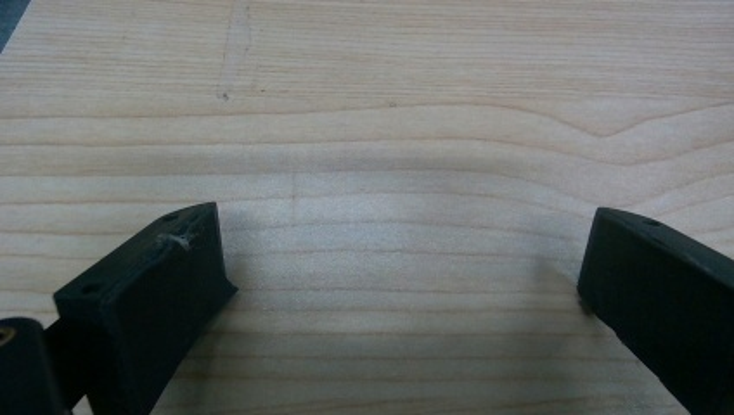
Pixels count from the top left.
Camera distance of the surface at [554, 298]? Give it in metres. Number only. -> 0.097
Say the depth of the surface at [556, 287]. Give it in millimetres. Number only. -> 99
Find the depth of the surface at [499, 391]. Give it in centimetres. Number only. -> 8.8
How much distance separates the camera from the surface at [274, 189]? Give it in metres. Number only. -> 0.112
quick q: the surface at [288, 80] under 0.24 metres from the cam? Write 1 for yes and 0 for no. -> 1
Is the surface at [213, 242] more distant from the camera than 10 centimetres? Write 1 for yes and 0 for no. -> 0
